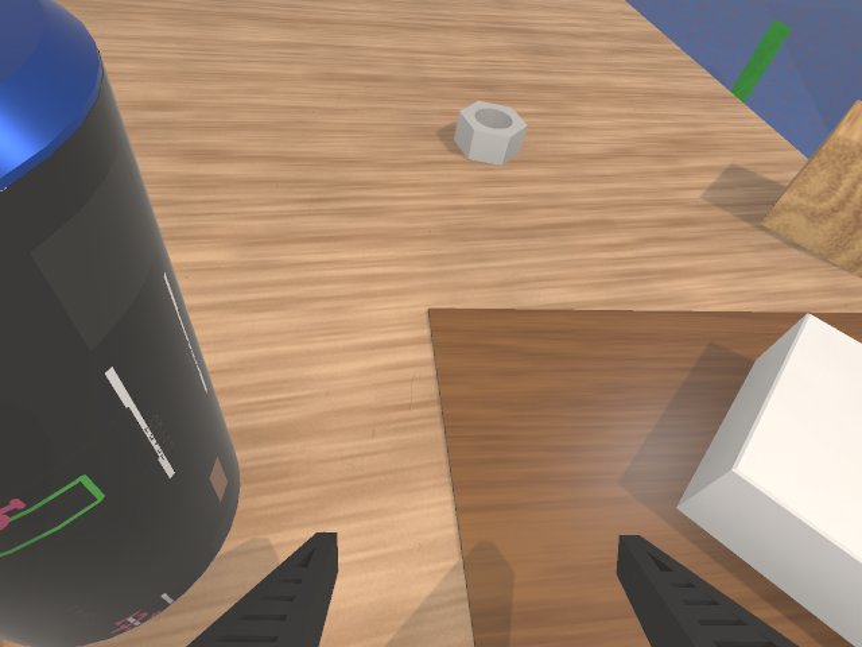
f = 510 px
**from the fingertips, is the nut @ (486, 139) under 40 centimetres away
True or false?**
true

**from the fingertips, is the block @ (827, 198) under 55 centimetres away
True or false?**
true

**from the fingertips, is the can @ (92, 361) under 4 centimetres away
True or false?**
false

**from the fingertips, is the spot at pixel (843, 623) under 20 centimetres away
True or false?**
true

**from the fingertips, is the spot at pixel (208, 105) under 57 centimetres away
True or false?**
true

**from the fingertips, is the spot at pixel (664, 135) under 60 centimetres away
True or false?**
true

